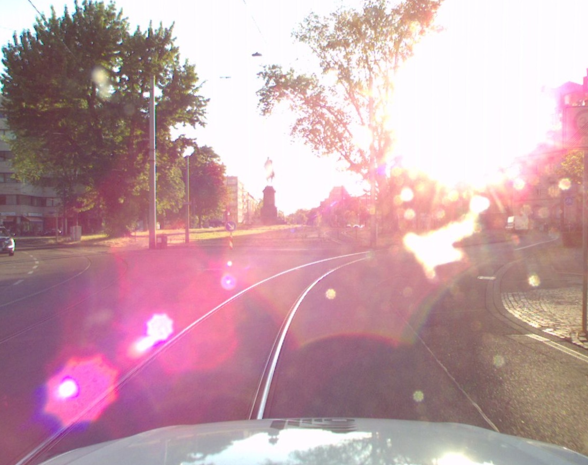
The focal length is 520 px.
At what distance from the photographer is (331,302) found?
10.1m

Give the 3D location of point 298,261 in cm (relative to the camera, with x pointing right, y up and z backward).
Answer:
(21, -120, -2162)

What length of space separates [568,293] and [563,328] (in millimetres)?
3820

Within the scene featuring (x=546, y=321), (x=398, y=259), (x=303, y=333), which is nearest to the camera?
(x=303, y=333)

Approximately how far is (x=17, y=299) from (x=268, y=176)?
227 ft

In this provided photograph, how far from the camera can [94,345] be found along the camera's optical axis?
6714 mm

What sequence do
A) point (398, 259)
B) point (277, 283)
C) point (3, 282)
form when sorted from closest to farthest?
point (277, 283), point (3, 282), point (398, 259)

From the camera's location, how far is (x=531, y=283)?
13.2 meters

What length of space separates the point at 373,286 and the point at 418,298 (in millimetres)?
2170

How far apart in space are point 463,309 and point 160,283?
794cm

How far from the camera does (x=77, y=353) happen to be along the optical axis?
631cm

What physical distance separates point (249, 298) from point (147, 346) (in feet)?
14.6

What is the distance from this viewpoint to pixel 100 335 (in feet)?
24.1

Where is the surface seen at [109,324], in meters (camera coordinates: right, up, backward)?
(-2.85, -1.41, -8.13)

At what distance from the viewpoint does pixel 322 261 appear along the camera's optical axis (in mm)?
21728

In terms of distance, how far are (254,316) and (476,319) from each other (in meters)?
3.65

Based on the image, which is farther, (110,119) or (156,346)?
(110,119)

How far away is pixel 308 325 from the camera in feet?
25.7

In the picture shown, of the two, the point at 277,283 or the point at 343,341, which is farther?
the point at 277,283

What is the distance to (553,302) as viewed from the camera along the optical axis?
973 cm

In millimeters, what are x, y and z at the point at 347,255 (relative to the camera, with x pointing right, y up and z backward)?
(2750, -1137, -26493)

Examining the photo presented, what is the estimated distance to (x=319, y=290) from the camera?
40.3 ft

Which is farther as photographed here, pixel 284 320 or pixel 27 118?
pixel 27 118
